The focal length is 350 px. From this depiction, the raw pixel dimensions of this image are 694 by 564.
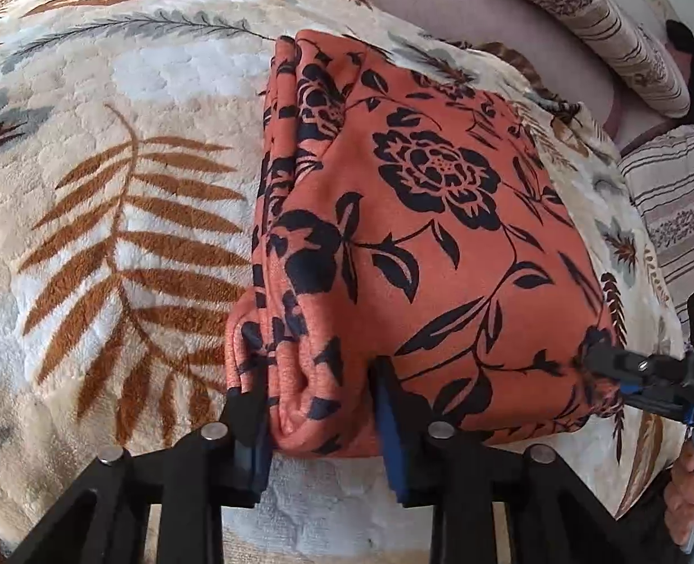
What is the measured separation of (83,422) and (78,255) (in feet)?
0.215

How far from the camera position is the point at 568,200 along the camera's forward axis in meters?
0.372

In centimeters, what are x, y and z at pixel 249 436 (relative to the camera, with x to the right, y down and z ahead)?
(-2.3, 3.8, 7.6)

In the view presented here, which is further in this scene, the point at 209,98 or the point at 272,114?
the point at 209,98

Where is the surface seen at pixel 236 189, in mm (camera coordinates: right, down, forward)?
(-54, -46, 160)

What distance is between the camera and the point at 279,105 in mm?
151

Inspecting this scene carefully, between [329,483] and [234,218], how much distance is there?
121mm

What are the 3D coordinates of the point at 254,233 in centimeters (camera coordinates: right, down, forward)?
(-3.9, -2.1, 14.3)

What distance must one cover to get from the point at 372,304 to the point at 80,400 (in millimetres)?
108

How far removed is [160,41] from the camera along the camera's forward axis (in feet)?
0.626

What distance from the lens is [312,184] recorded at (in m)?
0.125

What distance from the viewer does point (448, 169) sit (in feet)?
0.555

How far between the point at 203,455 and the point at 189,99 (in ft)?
0.653

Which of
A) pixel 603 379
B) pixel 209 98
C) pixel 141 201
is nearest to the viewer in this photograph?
pixel 141 201

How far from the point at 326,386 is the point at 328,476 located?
5.7 centimetres

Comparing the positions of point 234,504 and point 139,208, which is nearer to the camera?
point 234,504

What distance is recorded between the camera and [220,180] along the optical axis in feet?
0.520

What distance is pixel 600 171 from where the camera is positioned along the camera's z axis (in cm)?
54.4

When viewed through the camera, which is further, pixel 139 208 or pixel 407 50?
pixel 407 50

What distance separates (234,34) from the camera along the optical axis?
9.02 inches

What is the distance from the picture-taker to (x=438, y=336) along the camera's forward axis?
0.123 meters

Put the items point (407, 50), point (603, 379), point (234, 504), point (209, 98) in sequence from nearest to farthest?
point (234, 504) → point (603, 379) → point (209, 98) → point (407, 50)

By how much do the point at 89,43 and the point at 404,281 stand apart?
288mm
